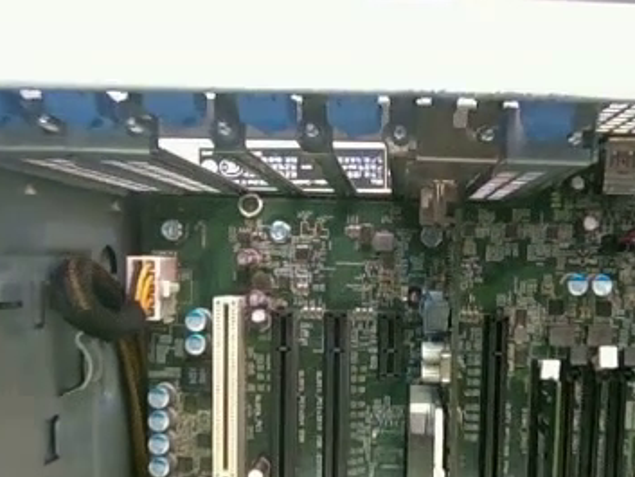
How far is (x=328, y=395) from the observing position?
27.4 centimetres

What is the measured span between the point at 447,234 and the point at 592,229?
0.055 meters

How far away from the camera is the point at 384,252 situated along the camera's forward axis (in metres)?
0.275

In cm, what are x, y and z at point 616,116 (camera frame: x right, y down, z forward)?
(8.1, -3.4, 18.9)

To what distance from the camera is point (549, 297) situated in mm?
267

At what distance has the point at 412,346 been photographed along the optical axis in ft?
0.890

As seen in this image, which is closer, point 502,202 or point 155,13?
point 155,13

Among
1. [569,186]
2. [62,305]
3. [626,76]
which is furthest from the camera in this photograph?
[569,186]

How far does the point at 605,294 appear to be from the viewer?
0.255 metres

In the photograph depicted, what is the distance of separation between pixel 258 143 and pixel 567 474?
182 millimetres

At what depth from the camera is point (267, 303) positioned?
0.275 m

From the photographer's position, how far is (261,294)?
0.271 meters

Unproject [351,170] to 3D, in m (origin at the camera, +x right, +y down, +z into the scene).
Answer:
(0.010, -0.020, 0.211)

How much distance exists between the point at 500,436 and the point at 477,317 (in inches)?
1.85

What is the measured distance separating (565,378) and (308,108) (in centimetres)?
15.3

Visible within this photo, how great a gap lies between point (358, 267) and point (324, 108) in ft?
0.387

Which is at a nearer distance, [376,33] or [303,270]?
[376,33]

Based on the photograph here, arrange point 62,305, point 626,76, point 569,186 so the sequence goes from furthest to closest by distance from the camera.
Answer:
1. point 569,186
2. point 62,305
3. point 626,76

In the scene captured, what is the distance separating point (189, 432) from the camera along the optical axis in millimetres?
280

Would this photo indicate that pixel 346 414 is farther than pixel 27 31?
Yes

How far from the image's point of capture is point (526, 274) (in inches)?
10.55

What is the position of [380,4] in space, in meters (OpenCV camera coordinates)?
(0.011, -0.040, 0.128)

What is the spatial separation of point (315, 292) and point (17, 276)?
0.354 feet
